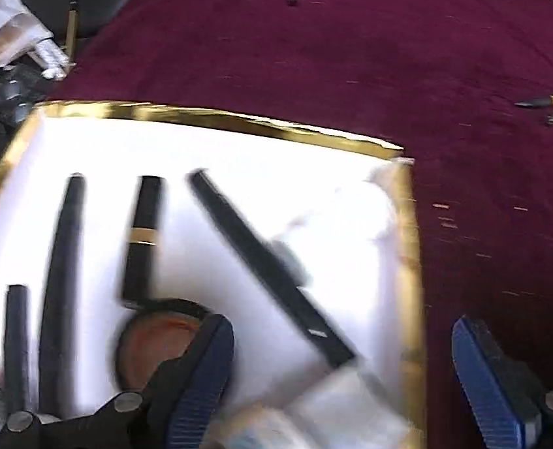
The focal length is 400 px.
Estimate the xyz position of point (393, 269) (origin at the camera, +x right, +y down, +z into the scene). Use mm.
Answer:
(58, 23, 194)

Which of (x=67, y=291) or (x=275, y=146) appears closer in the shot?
(x=67, y=291)

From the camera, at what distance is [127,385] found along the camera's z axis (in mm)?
166

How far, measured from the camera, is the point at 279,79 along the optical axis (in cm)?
30.2

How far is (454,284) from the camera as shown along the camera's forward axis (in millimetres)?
224

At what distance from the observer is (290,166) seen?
0.235 meters

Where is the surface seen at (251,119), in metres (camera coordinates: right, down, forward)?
(-0.015, -0.059, 0.221)

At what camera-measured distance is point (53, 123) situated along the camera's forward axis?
0.725 feet

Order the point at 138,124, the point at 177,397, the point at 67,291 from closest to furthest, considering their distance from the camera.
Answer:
the point at 177,397 < the point at 67,291 < the point at 138,124

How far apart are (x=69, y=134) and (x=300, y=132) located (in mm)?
146

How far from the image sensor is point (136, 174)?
0.235 m

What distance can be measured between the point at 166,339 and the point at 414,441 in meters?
0.121

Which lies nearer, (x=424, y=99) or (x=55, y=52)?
(x=424, y=99)

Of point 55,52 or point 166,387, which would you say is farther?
point 55,52

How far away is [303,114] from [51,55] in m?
0.810

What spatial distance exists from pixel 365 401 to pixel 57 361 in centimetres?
14.1

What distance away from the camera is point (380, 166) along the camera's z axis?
223 mm

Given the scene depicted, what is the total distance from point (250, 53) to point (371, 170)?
0.163 metres

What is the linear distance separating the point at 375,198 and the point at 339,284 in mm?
51

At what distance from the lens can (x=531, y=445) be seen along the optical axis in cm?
5.9

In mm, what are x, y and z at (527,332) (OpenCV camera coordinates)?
(153, 70, 208)

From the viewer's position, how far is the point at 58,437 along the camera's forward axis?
71 millimetres

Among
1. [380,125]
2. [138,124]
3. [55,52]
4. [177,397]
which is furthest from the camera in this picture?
[55,52]
